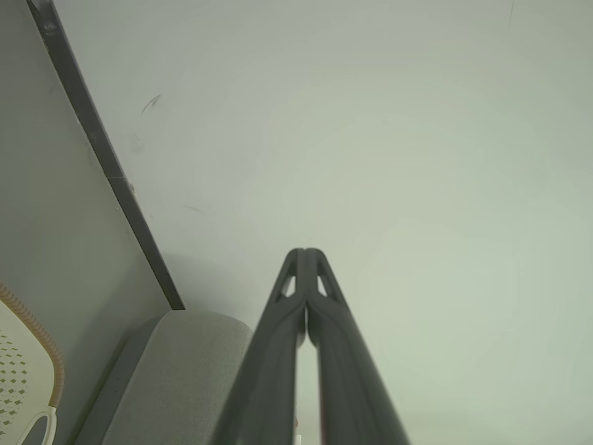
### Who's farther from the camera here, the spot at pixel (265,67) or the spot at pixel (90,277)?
spot at pixel (90,277)

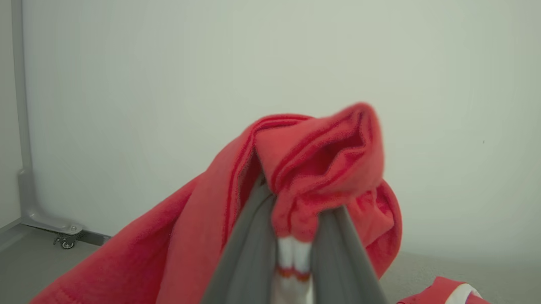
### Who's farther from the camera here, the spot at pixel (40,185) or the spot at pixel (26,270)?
spot at pixel (40,185)

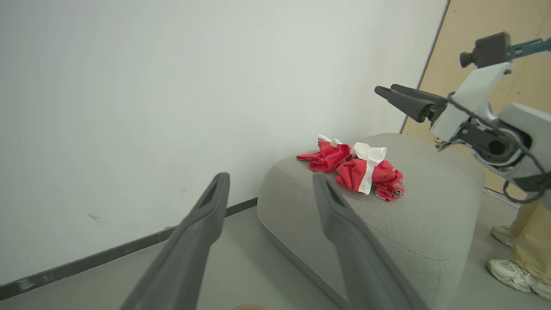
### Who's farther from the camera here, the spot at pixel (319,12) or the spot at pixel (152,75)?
spot at pixel (319,12)

